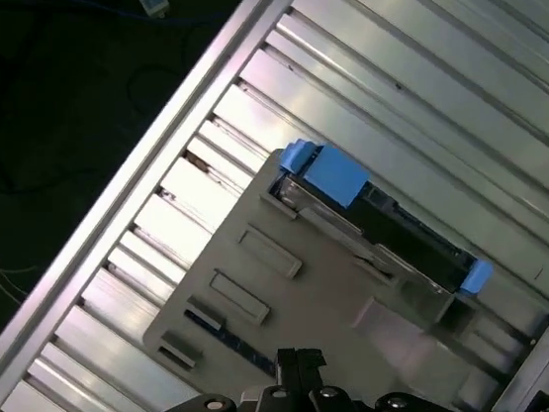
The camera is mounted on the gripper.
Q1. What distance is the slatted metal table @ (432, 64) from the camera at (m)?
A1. 0.35

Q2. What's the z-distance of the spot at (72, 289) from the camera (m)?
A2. 0.34

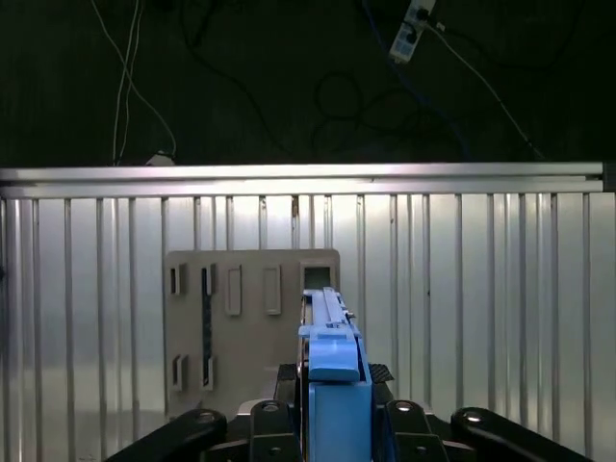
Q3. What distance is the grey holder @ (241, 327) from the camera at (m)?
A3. 0.45

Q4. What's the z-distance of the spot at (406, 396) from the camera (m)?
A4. 0.46

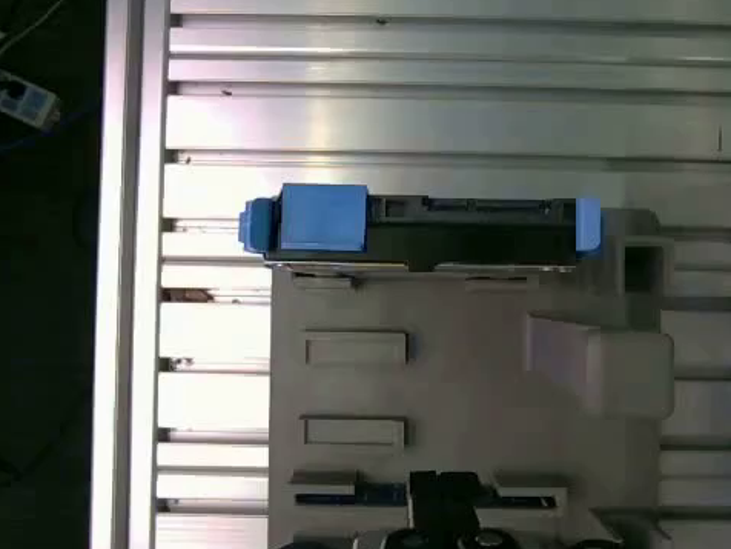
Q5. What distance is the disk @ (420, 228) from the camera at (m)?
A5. 0.19

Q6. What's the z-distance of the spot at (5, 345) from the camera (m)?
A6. 1.20

